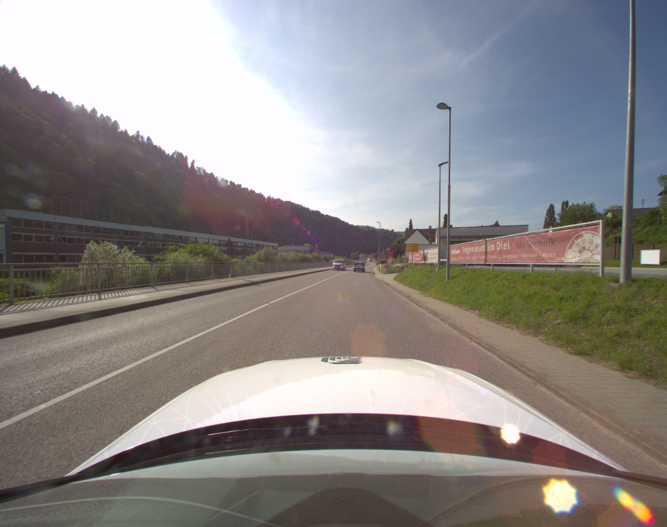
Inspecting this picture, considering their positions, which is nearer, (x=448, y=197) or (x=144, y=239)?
(x=448, y=197)

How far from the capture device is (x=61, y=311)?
6.36 meters

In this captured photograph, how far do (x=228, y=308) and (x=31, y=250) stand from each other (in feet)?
205

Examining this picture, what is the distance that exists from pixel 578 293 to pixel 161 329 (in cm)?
855

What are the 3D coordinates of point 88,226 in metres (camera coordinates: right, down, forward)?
(-53.26, -7.39, 53.17)

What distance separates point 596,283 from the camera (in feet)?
16.7

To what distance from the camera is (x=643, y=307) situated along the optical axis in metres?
3.83

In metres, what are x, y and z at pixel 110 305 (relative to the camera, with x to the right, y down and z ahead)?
(-6.71, 1.26, 7.35)

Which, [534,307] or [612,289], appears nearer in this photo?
[612,289]

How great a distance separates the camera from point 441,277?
11934 mm

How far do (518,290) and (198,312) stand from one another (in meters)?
8.63

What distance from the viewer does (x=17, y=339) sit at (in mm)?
4706

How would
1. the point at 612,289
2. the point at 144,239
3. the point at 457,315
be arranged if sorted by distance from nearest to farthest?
the point at 612,289, the point at 457,315, the point at 144,239

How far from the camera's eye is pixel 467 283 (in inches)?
358

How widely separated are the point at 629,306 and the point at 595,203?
8078 centimetres

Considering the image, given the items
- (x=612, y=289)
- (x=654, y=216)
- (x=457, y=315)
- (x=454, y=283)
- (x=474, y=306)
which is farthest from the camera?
(x=654, y=216)

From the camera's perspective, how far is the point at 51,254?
152ft

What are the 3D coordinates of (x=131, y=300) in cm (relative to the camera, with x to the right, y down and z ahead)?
(-666, 123, 804)

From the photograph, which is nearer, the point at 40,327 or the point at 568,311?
the point at 568,311

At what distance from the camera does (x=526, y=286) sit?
6323mm

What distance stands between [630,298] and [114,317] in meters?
11.1

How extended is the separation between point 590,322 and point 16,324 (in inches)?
443

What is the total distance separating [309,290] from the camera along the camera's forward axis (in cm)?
1254
